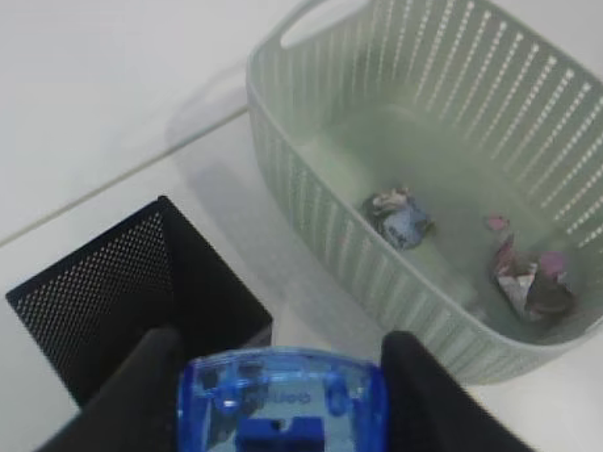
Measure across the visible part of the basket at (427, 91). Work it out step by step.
Real size ~ 17.0 cm
Opposite edges: (339, 281), (565, 55)
Size in the image = sqrt((565 - 339)**2 + (281 - 55)**2) = 320 px
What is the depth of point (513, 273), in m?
0.346
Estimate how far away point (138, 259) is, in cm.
27.8
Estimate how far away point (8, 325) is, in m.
0.341
